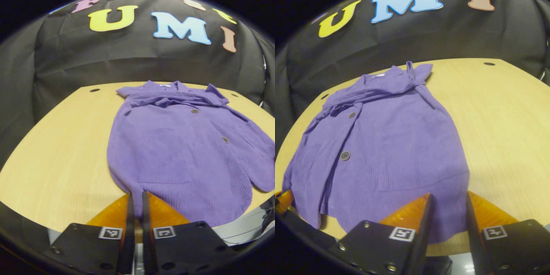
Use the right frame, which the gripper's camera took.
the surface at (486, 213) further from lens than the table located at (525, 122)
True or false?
False.
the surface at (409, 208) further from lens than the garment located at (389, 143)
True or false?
False.
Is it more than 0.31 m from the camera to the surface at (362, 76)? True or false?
True.
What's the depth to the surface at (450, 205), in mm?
Estimated at 122 mm.
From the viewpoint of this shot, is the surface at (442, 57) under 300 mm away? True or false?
False.
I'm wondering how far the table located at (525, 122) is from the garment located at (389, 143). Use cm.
Best guess: 24.4 cm.
